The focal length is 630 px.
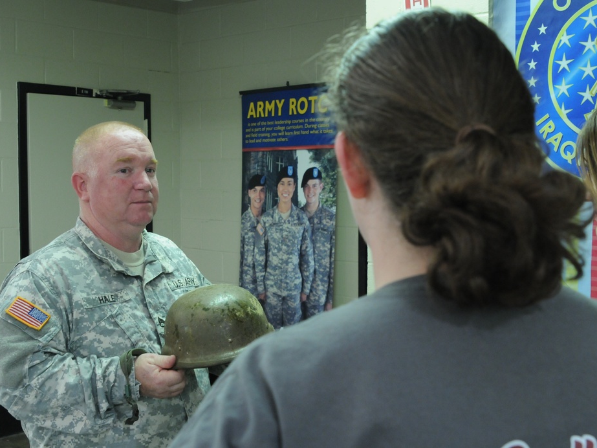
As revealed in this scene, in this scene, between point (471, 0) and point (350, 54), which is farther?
point (471, 0)

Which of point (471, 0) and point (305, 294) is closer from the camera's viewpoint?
point (471, 0)

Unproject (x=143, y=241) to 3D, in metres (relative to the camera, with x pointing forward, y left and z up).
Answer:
(2.29, 0.57, -0.06)

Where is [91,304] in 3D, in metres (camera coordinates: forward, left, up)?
(1.98, 0.65, -0.25)

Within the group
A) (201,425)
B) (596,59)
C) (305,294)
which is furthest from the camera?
(305,294)

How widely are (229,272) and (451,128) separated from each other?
14.4 ft

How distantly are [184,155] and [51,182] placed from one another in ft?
3.94

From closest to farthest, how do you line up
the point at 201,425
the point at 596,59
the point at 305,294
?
1. the point at 201,425
2. the point at 596,59
3. the point at 305,294

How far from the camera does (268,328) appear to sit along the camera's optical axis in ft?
6.52

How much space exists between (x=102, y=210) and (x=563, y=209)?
1758mm

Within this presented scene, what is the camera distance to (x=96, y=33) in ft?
15.6

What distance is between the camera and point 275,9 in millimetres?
4679

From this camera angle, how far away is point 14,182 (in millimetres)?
4255

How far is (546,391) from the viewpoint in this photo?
0.69 meters

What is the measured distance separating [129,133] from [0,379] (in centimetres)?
93

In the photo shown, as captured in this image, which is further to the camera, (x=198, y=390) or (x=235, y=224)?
(x=235, y=224)

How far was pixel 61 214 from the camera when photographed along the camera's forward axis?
178 inches

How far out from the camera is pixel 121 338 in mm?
2006

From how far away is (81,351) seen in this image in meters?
1.95

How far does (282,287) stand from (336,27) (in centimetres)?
185

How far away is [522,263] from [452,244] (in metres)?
0.08

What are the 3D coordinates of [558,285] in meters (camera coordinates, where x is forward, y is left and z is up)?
(0.72, -0.30, -0.07)

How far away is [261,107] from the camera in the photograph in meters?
4.70
